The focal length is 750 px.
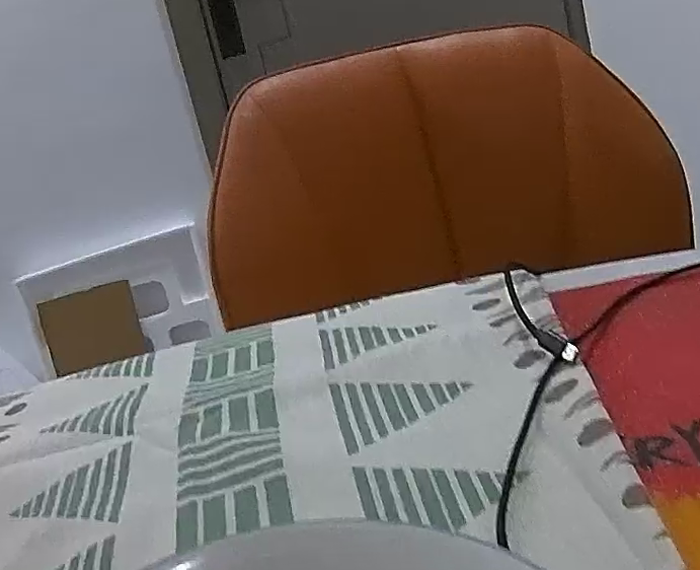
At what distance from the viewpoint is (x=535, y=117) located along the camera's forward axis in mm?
750

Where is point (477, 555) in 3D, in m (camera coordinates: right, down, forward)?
(0.039, 0.082, 0.218)

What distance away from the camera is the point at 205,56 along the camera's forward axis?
158.9 cm

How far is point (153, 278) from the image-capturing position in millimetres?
1718

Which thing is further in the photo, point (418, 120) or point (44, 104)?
point (44, 104)

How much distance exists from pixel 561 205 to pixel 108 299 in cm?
122.9

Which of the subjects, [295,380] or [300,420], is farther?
[295,380]

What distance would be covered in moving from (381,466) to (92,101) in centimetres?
149.0

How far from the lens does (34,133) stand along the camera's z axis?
63.54 inches

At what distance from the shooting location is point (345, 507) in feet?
1.024

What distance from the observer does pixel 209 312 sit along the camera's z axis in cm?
174.5

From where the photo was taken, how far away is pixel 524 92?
0.751m

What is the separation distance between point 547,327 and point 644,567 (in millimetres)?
198

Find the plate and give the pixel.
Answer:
(256, 565)

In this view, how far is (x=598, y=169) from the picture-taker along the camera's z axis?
727 mm

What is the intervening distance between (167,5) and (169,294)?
2.178ft

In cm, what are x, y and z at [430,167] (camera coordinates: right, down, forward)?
(8.1, -12.1, 77.0)

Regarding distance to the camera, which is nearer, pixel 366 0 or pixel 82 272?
pixel 366 0
